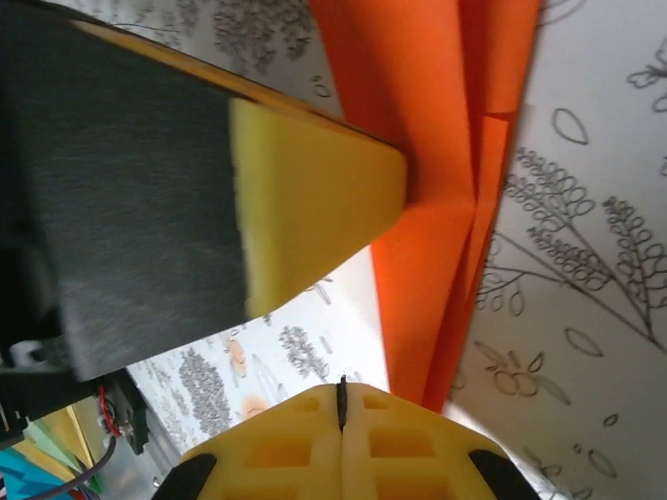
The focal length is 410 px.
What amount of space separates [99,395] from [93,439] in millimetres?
331

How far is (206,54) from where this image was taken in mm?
132

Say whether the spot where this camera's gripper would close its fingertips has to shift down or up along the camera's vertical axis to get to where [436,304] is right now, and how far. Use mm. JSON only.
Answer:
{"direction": "up", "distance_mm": 24}

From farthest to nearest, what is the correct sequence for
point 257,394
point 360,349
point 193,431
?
point 193,431 > point 257,394 > point 360,349

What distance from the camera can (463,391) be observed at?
0.092 meters

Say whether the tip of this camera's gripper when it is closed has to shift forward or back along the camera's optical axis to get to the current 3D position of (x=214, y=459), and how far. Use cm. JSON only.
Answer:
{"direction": "back", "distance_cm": 3.2}

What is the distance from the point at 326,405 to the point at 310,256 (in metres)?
0.031

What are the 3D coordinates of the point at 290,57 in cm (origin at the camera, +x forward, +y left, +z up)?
(10.5, 1.2, 5.0)

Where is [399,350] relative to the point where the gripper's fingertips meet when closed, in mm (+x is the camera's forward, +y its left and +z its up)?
(6, -14, 11)

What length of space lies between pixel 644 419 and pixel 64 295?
0.096m

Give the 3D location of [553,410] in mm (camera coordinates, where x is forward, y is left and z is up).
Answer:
(78, -42, -31)

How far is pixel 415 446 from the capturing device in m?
0.071

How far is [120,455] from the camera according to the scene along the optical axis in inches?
17.93

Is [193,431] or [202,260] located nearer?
[202,260]

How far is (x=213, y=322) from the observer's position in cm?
6.7

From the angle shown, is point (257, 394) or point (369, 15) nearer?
point (369, 15)

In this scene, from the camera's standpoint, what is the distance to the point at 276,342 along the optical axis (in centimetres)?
14.7

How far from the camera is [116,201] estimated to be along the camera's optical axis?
57 mm

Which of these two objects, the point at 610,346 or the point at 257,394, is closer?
the point at 610,346

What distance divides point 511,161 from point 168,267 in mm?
60

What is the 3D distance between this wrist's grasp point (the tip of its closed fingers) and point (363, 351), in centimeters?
2.3

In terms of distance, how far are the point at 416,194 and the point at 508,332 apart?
1.31 inches

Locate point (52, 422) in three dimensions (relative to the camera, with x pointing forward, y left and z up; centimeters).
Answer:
(65.5, 46.3, -28.1)

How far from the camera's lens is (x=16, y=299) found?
0.074 m

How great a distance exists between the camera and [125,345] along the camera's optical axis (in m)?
0.067

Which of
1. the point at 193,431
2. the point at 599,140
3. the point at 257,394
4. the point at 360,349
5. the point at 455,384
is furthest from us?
the point at 193,431
